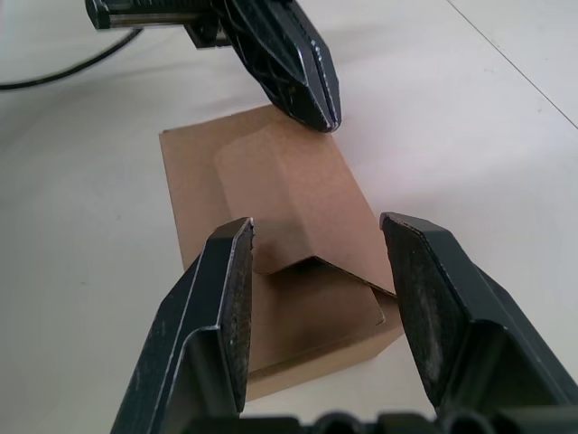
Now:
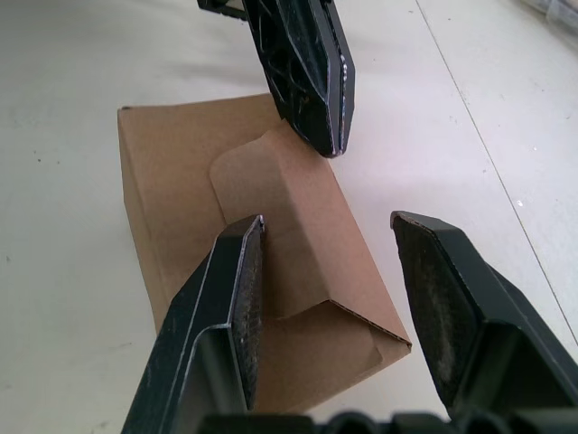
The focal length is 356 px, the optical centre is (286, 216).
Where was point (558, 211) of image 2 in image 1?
out of view
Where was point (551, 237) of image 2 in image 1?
out of view
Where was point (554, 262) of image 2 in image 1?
out of view
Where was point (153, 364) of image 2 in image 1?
on the gripper
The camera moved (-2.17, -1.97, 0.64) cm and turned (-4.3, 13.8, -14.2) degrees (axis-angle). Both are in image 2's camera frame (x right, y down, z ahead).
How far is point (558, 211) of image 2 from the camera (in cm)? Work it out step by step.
In image 1: out of view, so can't triangulate
Depth by eye ≈ 27.0 cm
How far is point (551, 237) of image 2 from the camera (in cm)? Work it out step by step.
In image 1: out of view, so can't triangulate
Depth by eye ≈ 25.6 cm
